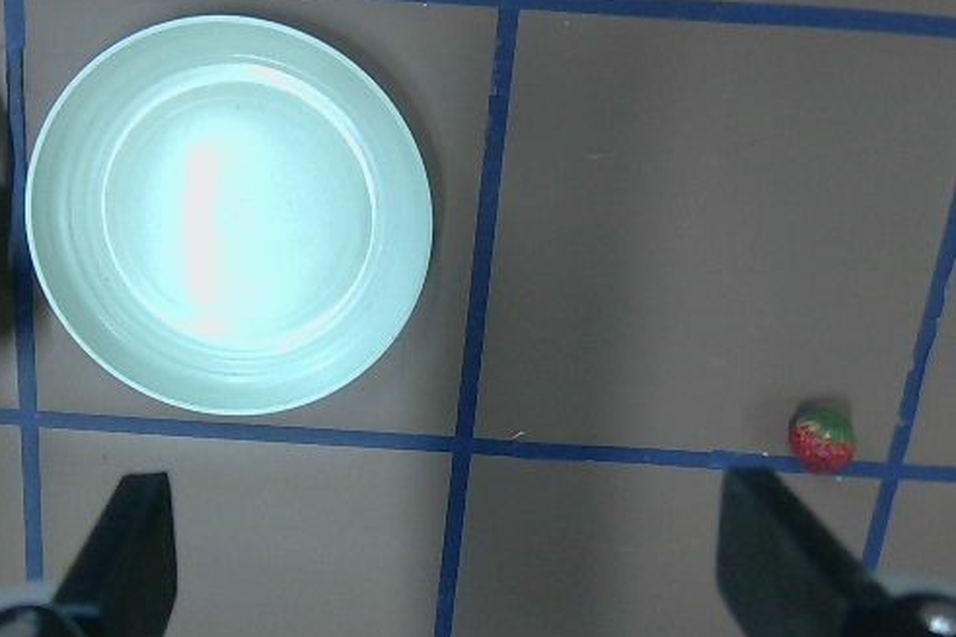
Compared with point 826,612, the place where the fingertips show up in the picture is higher.
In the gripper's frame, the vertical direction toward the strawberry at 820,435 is down.
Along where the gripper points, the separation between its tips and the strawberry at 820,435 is 0.300 meters.
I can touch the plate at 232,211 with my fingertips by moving 0.092 meters to the left, 0.005 meters up and 0.304 meters forward.
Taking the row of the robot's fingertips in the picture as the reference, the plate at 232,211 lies above it.
